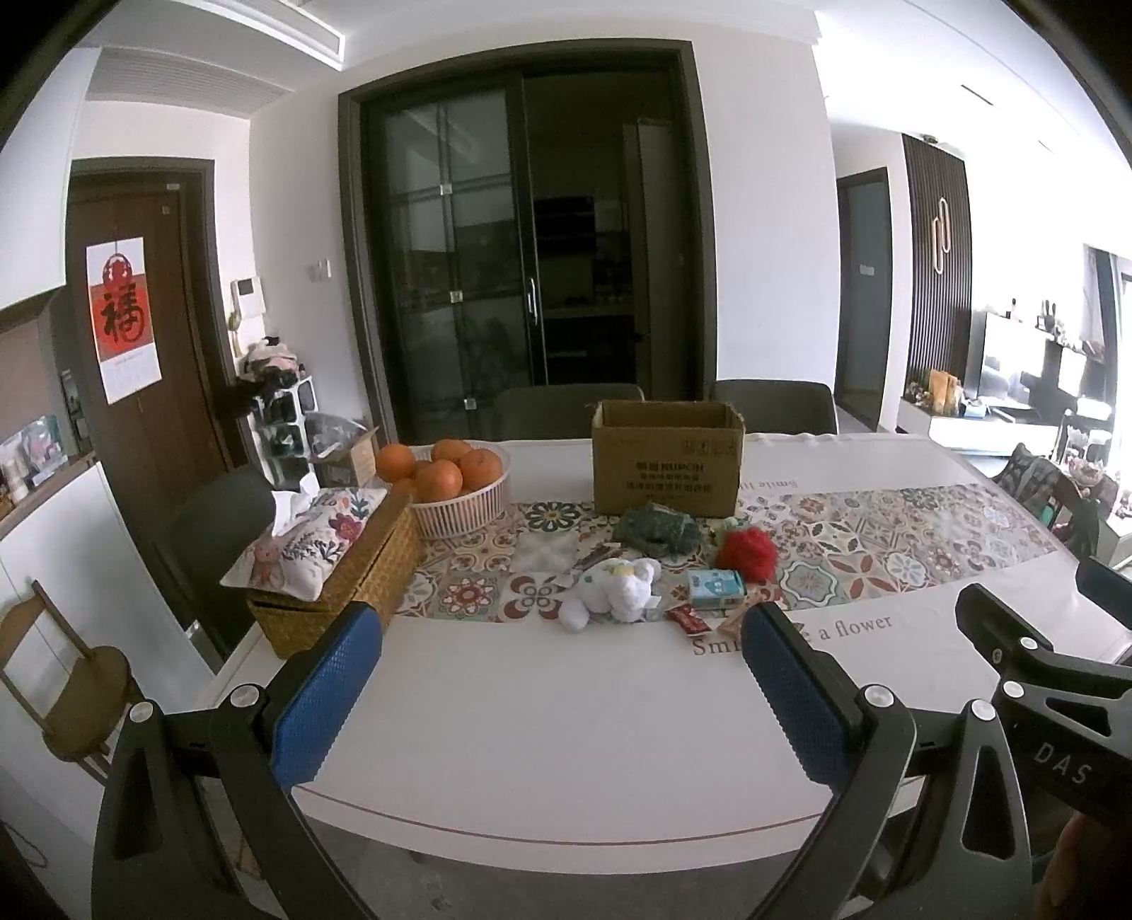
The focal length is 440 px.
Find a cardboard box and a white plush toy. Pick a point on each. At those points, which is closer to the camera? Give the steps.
Cardboard box: at (678, 455), depth ≈ 64.4 cm
White plush toy: at (619, 586), depth ≈ 47.2 cm
Comparison: 47.2 < 64.4
Closer: white plush toy
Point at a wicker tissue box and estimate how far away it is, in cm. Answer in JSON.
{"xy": [375, 570], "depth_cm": 49.2}
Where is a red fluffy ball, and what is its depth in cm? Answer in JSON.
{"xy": [748, 550], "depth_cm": 51.8}
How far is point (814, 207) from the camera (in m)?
1.345
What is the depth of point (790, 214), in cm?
138.0
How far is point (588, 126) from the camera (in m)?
1.459
